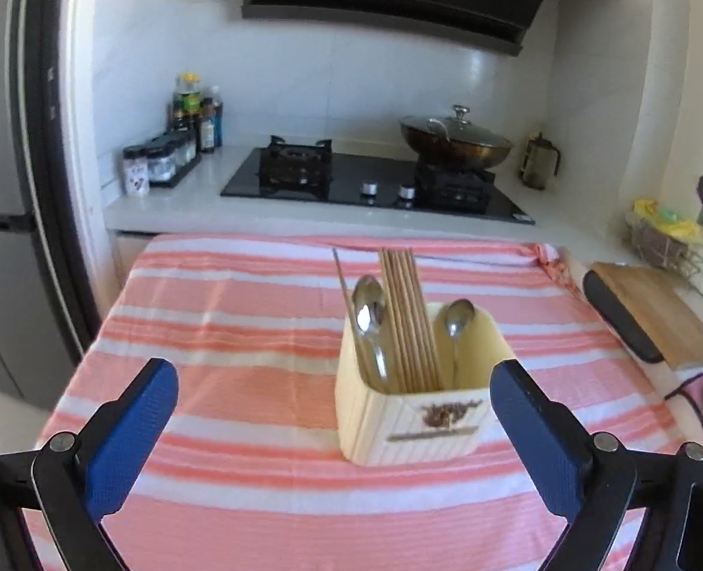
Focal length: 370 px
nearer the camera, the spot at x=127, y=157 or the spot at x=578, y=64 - the spot at x=127, y=157
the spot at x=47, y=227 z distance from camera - 59 cm
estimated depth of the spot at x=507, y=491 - 34 cm
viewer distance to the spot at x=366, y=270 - 67 cm
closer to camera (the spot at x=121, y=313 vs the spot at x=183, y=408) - the spot at x=183, y=408
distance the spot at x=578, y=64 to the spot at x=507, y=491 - 123 cm
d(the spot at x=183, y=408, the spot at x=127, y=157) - 57 cm
